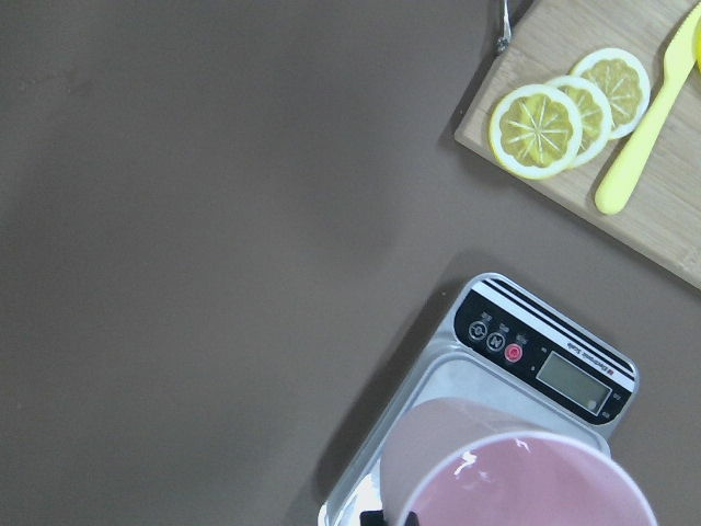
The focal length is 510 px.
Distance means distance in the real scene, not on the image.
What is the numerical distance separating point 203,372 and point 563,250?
0.837 ft

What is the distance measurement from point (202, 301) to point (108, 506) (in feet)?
0.47

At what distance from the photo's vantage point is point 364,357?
340 mm

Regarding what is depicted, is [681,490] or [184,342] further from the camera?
[681,490]

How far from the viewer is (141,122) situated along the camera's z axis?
1.000 feet

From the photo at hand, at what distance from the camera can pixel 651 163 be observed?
33.9cm

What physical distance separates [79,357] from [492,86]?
305 mm

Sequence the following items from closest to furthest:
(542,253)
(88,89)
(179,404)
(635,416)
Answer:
(88,89), (179,404), (542,253), (635,416)

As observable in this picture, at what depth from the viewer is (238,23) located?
0.31 metres

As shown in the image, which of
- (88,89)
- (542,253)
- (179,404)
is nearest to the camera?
(88,89)

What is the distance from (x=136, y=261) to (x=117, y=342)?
0.170ft

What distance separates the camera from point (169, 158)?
0.31m

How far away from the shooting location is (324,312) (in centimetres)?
33.3

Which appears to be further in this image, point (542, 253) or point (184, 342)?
point (542, 253)

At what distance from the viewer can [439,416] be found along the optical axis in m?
0.22

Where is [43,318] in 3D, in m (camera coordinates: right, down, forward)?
(-0.186, 0.032, 0.307)

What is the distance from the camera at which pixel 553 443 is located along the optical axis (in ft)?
0.68

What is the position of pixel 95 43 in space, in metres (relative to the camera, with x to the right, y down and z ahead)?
(-0.149, -0.130, 0.297)

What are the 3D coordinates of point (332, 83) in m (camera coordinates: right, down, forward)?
(-0.012, -0.114, 0.319)

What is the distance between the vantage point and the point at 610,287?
1.183 ft

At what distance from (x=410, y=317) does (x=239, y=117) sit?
0.551 ft

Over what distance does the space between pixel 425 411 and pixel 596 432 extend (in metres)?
0.16
